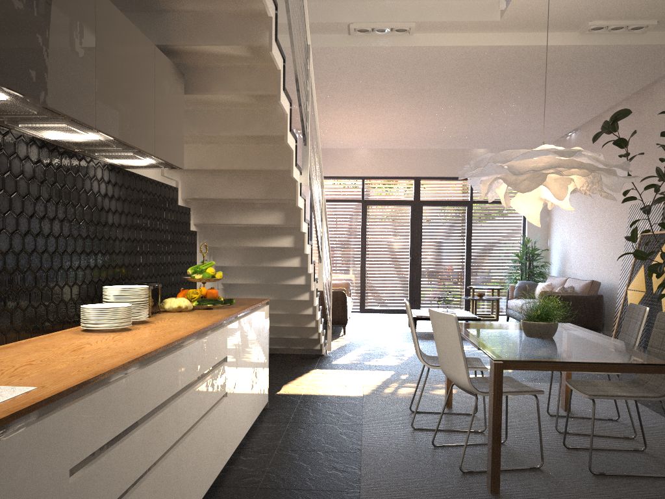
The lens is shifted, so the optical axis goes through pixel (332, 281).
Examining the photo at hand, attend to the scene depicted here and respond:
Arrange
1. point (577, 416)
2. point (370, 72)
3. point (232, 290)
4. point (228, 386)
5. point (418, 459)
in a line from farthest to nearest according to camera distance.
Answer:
point (370, 72) → point (232, 290) → point (577, 416) → point (418, 459) → point (228, 386)

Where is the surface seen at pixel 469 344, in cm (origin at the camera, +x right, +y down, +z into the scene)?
(193, 90, 814)

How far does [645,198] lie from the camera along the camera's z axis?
7.78m

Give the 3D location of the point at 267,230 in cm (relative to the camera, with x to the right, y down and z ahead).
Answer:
(-54, -42, 478)

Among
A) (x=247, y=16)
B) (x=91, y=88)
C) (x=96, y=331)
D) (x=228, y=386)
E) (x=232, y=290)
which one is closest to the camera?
(x=91, y=88)

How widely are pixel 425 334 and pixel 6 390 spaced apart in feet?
26.3

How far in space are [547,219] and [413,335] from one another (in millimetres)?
8874

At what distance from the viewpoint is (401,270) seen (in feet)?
40.5

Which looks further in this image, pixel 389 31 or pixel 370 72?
pixel 370 72

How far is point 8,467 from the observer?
1.27 meters

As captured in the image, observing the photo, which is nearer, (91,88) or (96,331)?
(91,88)

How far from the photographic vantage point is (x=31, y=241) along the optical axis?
2.36 metres

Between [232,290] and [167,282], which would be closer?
[167,282]

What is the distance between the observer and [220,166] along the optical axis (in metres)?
3.89

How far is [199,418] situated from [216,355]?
1.31ft

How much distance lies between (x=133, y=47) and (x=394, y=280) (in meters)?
10.1

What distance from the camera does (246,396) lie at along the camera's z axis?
3794mm

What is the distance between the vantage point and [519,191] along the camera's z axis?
3.42 meters

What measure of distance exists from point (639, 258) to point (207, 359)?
5.70 meters

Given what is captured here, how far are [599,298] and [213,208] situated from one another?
6.52m

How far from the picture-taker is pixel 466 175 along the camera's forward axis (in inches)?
146

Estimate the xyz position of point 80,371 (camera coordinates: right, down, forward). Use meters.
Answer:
(-0.75, 0.27, 1.72)

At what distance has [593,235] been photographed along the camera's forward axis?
377 inches
